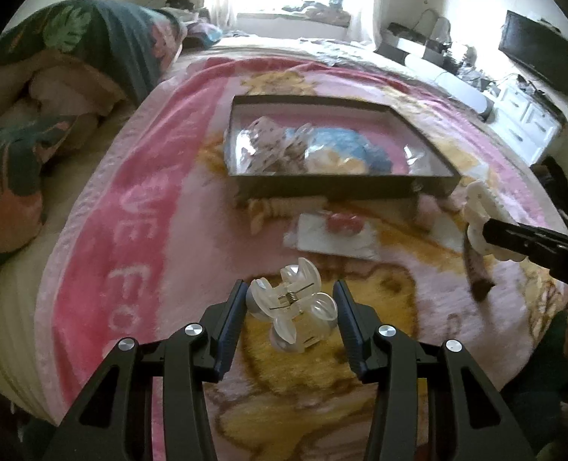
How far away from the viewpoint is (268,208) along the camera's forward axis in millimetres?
211

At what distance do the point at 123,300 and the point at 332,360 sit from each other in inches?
6.70

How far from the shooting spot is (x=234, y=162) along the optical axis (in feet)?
0.783

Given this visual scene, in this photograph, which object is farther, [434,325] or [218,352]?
[434,325]

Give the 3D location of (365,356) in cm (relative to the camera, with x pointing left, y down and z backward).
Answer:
(-2.8, 4.3, -6.8)

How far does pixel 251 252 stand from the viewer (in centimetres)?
19.4

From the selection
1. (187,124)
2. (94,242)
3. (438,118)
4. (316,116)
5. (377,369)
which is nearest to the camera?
(377,369)

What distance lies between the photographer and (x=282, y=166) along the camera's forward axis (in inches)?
9.60

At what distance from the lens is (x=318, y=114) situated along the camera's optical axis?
37.6cm

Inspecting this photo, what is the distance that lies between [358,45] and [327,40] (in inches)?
44.26

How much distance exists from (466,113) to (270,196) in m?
1.066

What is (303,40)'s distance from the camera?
1.198 m

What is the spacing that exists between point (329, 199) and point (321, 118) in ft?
0.687

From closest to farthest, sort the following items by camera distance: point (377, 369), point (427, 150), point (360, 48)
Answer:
point (377, 369) < point (427, 150) < point (360, 48)

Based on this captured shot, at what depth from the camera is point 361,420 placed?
0.383 ft

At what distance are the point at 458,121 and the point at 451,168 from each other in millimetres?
507

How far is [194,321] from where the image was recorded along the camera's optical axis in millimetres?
152

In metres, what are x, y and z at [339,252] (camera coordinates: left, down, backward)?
(-0.047, 0.019, -0.195)

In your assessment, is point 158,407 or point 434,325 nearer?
point 158,407

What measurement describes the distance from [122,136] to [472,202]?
0.454 m

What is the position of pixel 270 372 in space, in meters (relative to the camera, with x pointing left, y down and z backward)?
(0.010, 0.093, -0.132)

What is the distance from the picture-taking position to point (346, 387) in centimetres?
12.8

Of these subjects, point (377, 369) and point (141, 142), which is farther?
point (141, 142)
